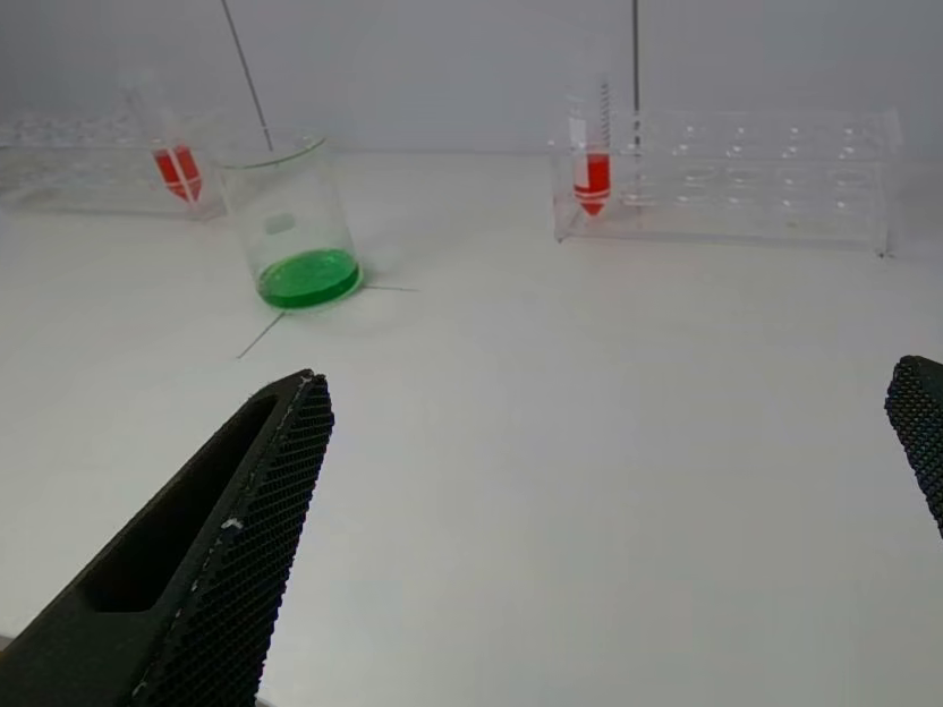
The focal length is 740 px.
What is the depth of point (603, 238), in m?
0.551
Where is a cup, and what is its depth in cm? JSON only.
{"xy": [288, 219], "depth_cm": 47.0}
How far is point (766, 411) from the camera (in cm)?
38.5
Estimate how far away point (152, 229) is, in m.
0.639
